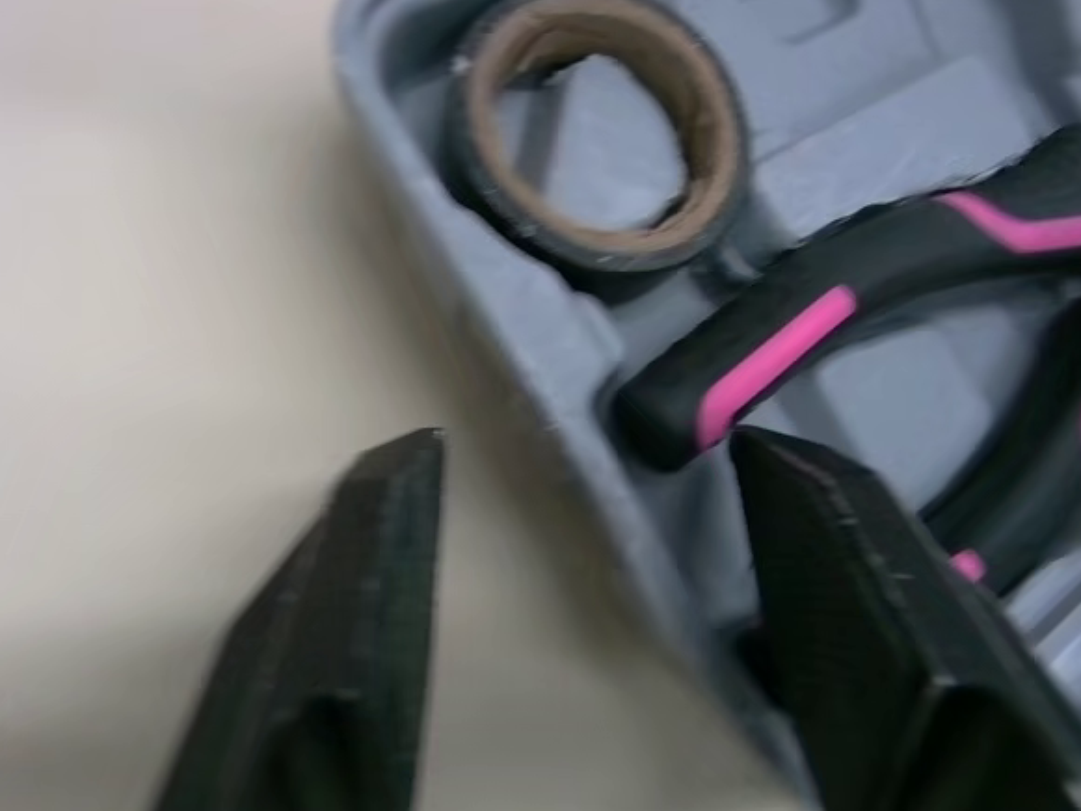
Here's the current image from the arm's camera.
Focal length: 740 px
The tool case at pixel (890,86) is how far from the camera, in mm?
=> ~123mm
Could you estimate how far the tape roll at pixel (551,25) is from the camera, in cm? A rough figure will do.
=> ~10cm
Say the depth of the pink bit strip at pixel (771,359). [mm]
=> ~96mm
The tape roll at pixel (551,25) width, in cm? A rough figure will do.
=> ~4cm
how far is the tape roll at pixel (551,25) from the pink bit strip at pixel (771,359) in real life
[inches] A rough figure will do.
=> ~2in
